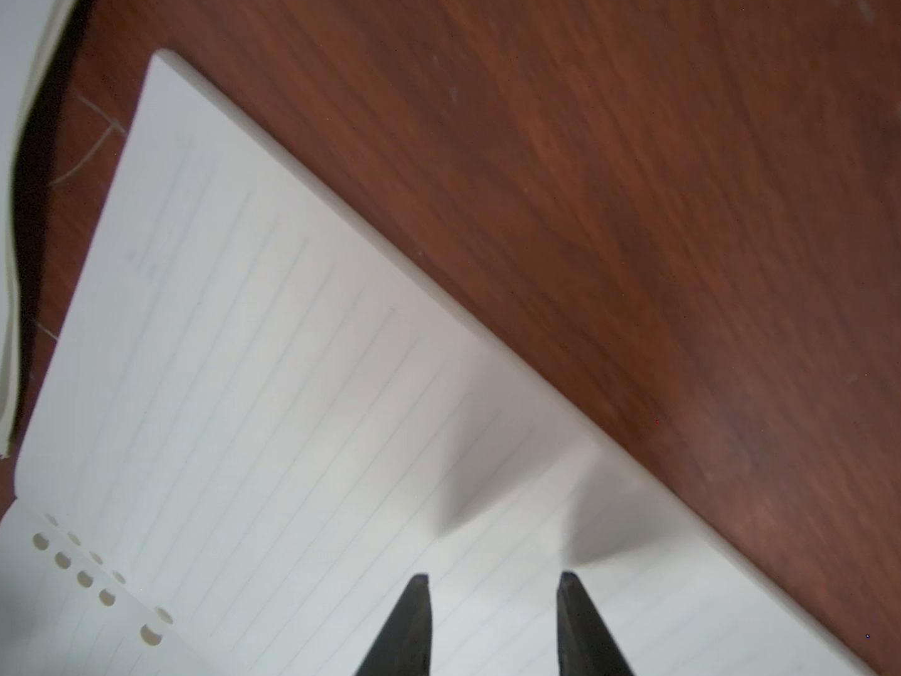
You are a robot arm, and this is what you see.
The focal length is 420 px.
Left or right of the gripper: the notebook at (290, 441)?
left
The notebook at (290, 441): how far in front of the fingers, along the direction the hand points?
29 millimetres
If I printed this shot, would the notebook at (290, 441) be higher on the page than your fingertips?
yes
